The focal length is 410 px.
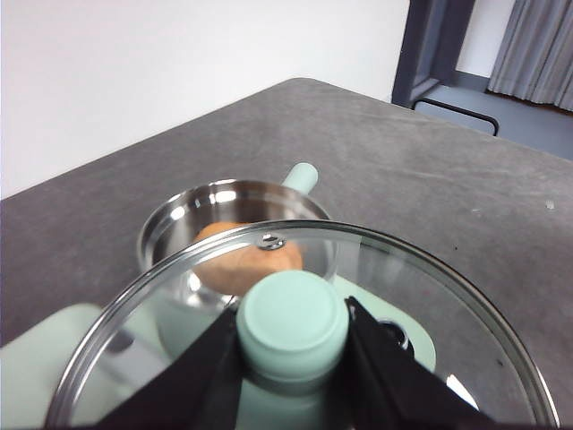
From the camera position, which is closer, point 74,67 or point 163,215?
point 163,215

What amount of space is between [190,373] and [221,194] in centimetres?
30.7

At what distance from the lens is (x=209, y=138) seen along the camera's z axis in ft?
2.42

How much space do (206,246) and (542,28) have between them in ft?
11.10

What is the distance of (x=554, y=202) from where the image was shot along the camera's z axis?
2.099 feet

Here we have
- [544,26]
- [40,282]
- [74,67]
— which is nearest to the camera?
[40,282]

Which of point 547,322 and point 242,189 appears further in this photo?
point 547,322

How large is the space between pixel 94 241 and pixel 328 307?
1.569ft

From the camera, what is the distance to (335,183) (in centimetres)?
64.8

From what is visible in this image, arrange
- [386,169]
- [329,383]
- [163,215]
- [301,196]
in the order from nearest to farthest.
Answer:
1. [329,383]
2. [163,215]
3. [301,196]
4. [386,169]

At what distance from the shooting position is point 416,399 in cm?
7.2

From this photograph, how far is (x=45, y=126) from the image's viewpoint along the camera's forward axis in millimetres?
576

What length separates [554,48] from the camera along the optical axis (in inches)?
109.73

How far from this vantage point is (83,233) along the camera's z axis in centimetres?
52.0

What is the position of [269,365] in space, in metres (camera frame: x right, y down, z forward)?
(-0.006, 0.037, 0.099)

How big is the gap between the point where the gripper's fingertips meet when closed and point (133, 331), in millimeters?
74

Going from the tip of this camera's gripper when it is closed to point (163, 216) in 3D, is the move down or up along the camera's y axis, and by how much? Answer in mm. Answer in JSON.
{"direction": "up", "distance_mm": 29}

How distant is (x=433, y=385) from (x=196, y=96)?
783 mm

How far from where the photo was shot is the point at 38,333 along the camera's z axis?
30.4cm

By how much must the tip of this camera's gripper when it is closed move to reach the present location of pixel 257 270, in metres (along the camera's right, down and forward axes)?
(-0.017, -0.005, 0.058)

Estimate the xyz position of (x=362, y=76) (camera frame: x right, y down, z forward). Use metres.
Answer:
(0.222, -0.449, 1.319)

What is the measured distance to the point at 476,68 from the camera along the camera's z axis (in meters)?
3.21

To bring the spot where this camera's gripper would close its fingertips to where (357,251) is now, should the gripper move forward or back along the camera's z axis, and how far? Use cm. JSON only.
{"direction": "forward", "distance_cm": 6.4}

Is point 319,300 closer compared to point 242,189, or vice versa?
point 319,300

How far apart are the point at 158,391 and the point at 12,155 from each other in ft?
2.00

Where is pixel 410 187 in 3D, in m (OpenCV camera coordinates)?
(0.187, -0.044, 0.651)

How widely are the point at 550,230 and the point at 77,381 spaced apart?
0.63 meters
